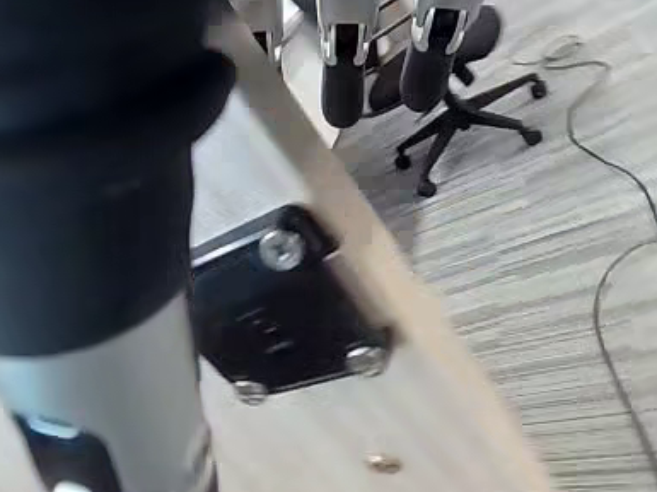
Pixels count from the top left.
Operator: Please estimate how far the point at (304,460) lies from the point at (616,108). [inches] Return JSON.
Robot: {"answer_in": 62.3}
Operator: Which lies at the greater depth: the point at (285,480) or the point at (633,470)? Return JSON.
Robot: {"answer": "point at (633,470)"}
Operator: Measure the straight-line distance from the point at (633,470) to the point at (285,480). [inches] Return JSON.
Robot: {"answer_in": 32.1}
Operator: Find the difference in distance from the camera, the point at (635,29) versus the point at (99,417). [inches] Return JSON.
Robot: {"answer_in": 64.2}
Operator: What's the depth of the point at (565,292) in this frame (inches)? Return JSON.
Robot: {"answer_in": 43.0}
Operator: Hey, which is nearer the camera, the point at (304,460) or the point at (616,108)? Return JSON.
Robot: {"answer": "point at (304,460)"}
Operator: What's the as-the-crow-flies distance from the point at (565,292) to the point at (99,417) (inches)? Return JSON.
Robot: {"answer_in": 45.3}
